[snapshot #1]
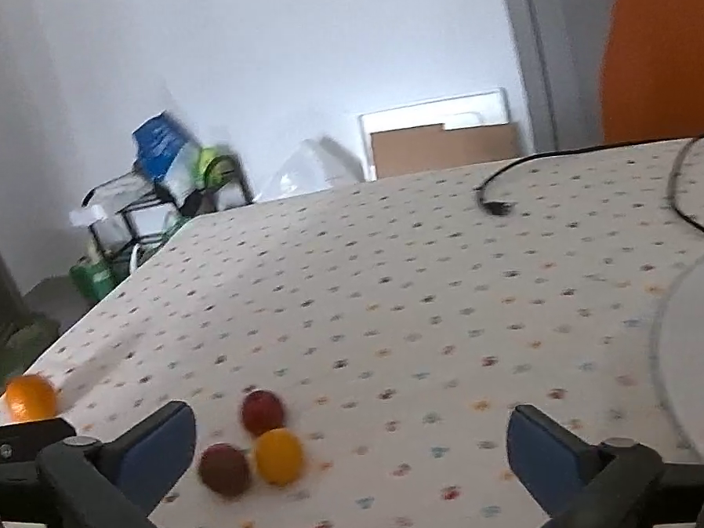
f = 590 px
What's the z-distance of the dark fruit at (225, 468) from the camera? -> Depth: 26.3 centimetres.
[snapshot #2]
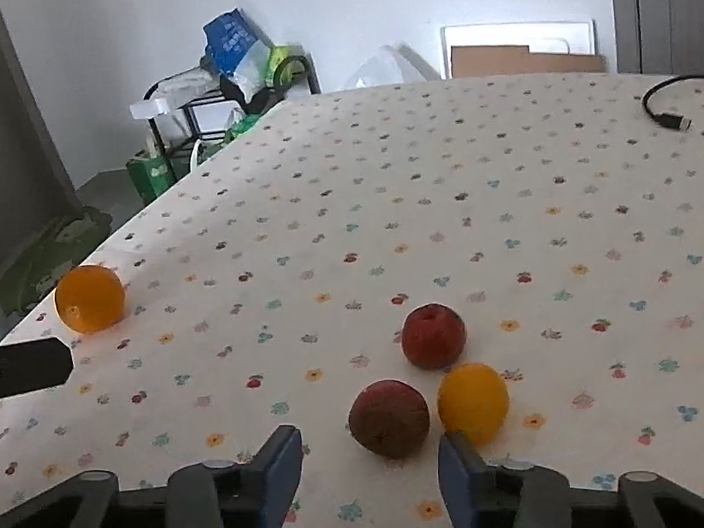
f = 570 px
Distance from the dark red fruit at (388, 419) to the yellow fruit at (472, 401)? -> Roughly 2.7 centimetres.
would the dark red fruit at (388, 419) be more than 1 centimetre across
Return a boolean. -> True
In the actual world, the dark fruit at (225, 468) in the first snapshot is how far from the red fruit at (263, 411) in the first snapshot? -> Best guess: 4.3 centimetres.
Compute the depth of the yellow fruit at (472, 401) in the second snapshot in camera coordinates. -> Maybe 17.8 centimetres.
